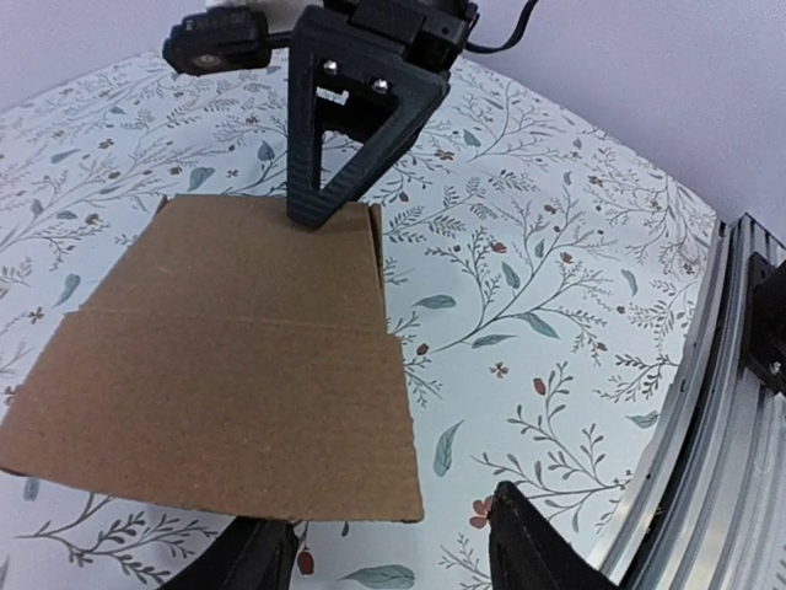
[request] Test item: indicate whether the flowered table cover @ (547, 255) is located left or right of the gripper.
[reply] right
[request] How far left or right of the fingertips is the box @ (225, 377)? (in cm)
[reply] 4.0 to the left
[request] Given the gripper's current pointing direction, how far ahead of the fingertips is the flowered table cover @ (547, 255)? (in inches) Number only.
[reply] 8.5
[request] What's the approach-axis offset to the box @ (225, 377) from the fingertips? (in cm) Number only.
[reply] 1.4
